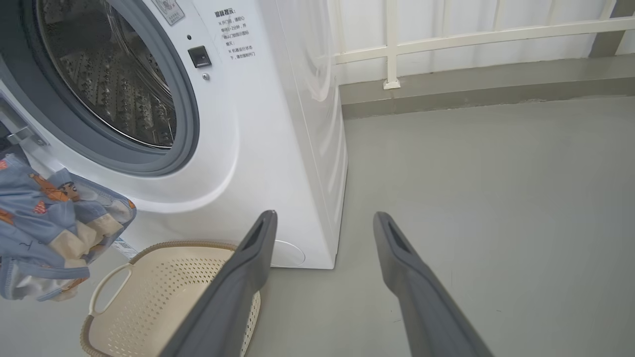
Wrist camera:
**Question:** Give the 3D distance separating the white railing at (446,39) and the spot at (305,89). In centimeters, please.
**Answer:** 92.3 centimeters

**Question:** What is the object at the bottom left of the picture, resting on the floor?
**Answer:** It is a beige basket with small perforations.

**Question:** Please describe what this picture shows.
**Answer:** The picture shows a gripper above a grey floor, near a white front-loading washing machine with its door open, a patterned blue cloth, a perforated container and a pale railing.

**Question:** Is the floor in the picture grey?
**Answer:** Yes, it is grey.

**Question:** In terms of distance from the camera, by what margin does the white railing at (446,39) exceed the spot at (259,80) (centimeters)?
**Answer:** 70.0 centimeters

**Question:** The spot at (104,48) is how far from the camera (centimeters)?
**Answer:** 47.4 centimeters

